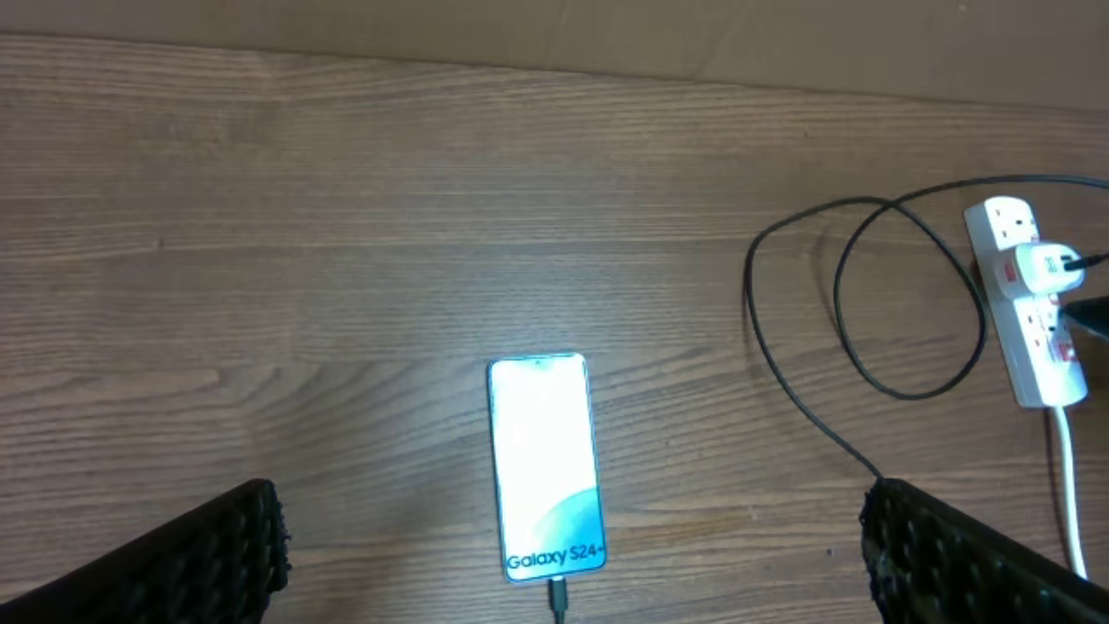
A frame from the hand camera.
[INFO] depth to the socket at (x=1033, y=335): 527 millimeters.
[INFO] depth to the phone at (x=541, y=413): 421 millimeters.
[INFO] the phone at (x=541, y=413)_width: 73 millimeters.
